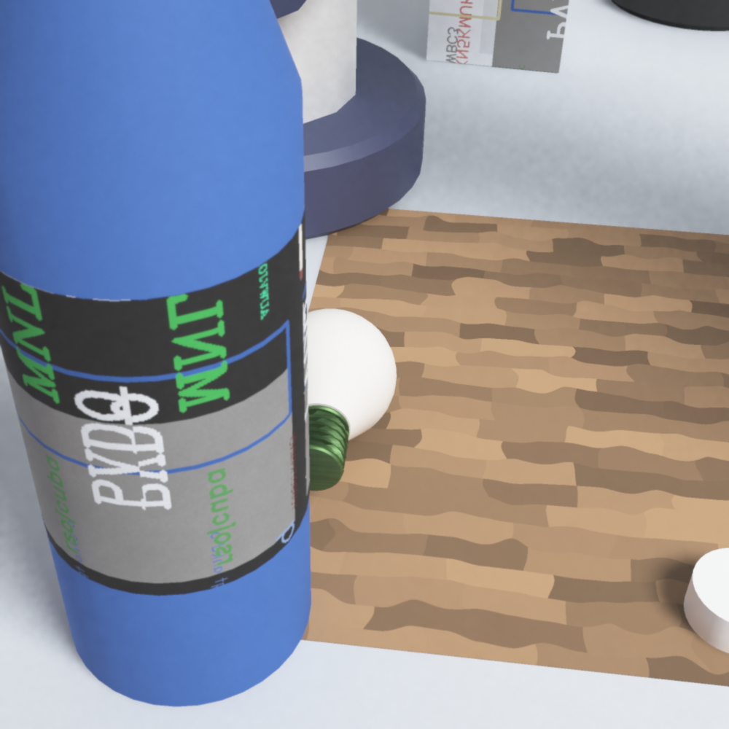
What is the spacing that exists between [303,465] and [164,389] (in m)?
0.05

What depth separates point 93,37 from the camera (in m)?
0.15

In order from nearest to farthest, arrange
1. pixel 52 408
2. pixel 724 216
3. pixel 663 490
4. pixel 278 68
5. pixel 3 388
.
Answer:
1. pixel 278 68
2. pixel 52 408
3. pixel 663 490
4. pixel 3 388
5. pixel 724 216

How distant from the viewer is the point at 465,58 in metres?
0.53

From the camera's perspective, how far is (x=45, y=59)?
0.513 feet

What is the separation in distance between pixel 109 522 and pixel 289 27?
224mm

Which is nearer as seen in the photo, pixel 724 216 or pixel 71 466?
pixel 71 466

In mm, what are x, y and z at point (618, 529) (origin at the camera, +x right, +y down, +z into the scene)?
(69, 45, 294)

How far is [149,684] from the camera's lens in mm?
243

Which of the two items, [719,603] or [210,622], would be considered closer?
[210,622]

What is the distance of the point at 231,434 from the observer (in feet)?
0.66

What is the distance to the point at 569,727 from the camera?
246 mm

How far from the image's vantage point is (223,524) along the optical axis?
214 millimetres

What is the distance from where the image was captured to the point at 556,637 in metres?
0.27

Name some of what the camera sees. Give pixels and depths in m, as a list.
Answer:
- bulb [343,388]: 0.292 m

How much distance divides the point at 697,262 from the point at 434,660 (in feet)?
0.67

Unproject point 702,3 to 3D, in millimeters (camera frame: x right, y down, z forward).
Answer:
(176, -188, 560)

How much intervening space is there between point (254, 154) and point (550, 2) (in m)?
0.38
